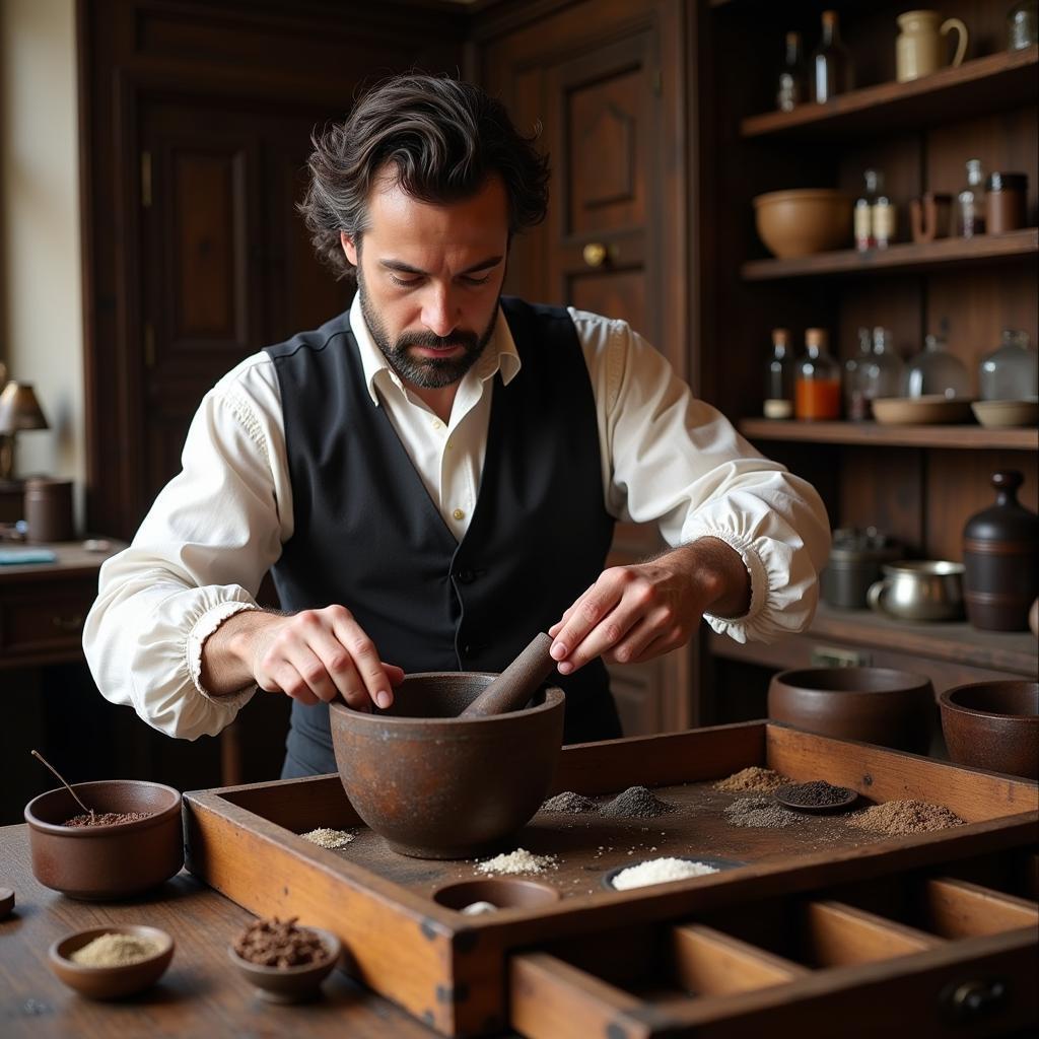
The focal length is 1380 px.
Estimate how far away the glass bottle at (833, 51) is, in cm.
337.3
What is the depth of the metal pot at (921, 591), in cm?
317.8
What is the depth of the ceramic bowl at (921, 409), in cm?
316.4
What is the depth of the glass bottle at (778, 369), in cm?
356.8
